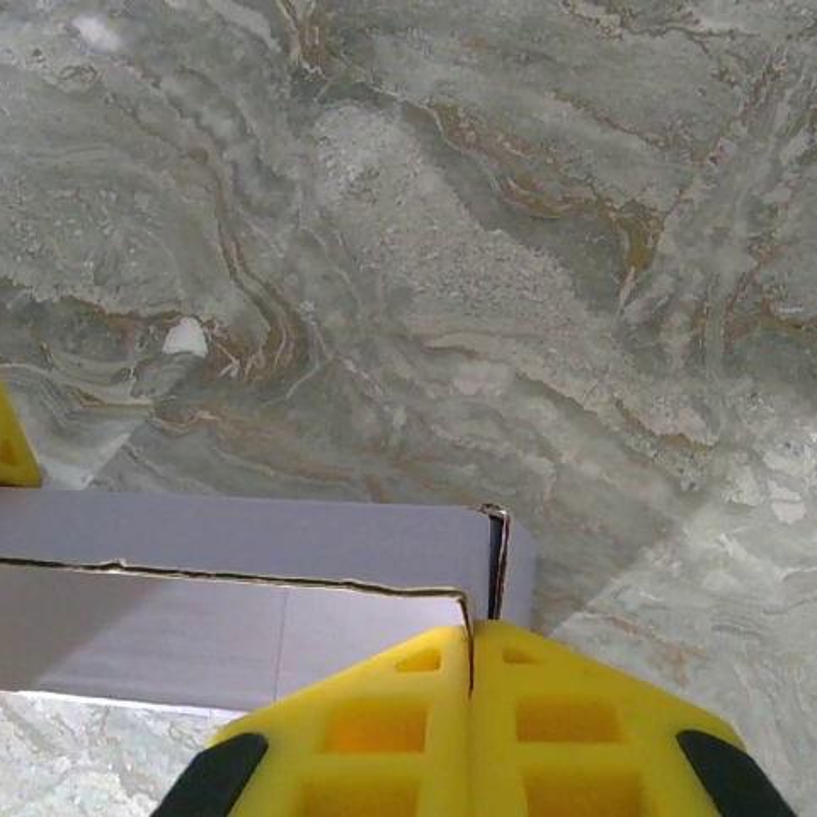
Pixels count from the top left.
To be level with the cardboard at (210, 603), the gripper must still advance three centimetres.
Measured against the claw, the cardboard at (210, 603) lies left.
